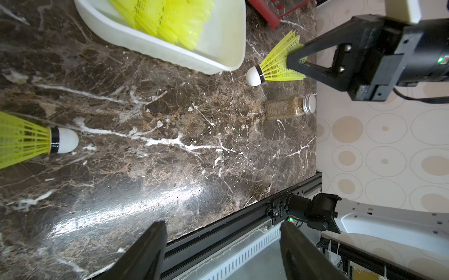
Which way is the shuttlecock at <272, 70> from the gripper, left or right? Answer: right
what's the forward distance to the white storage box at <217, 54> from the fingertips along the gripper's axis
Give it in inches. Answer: 12.0 inches
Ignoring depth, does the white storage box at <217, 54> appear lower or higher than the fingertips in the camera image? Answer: higher
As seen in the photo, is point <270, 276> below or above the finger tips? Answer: below
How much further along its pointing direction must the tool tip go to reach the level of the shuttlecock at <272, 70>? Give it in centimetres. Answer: 17.7 centimetres
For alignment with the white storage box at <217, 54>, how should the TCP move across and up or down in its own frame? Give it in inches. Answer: 0.4 inches left, then 3.5 inches up
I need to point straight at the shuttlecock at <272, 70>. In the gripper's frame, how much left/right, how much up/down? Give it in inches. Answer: 2.8 inches right, then 2.7 inches up
